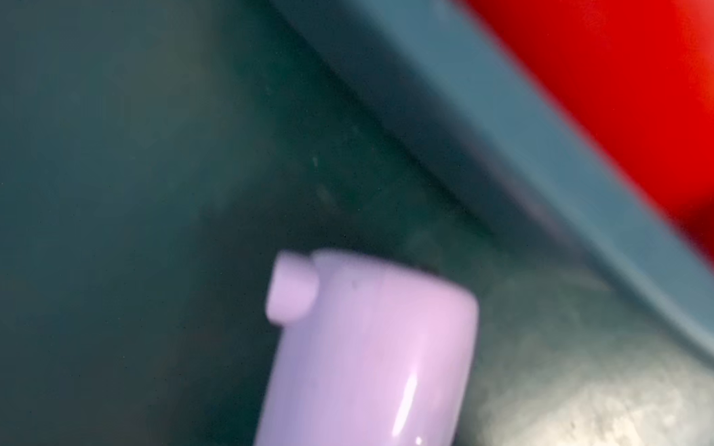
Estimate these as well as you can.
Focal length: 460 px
What distance separates the spot at x=78, y=367 from the camera in millimeters? Leave out the unit.
101
Give me the depth of the spot at x=91, y=292. Report lengths in millimeters. Leave out the unit.
102
How far apart are the spot at x=78, y=367 and the spot at x=383, y=330 in real space, point to point in millimeters? Leave out the unit.
76
how far is it the spot at x=277, y=101 to the spot at x=253, y=42
Report lengths in millimeters. Leave out the unit.
12
